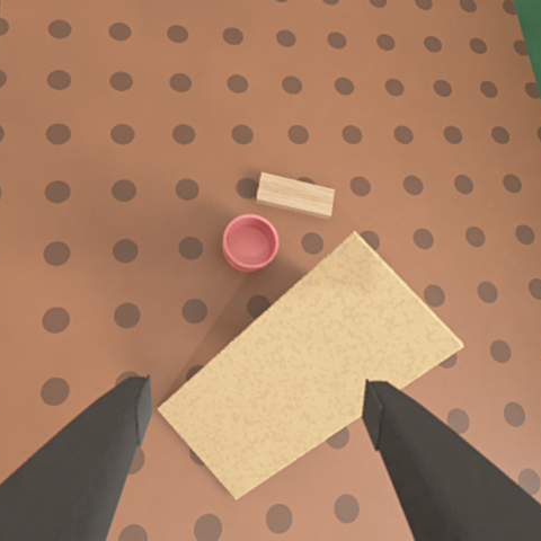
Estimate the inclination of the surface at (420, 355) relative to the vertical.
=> Approx. 51 deg
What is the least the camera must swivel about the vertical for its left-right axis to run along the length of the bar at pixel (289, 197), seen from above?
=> Approx. 9 deg
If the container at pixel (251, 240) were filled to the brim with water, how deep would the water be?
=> Approx. 1.9 centimetres
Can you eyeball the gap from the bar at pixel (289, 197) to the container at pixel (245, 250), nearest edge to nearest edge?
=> Approx. 2.2 centimetres
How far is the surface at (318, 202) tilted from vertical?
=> Approx. 90 deg
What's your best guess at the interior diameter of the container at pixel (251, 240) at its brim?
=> Approx. 4.1 centimetres
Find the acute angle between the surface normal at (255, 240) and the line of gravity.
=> Approx. 0 deg
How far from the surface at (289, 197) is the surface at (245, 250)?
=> Approx. 6.2 centimetres
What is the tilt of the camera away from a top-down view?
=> Approx. 19 deg
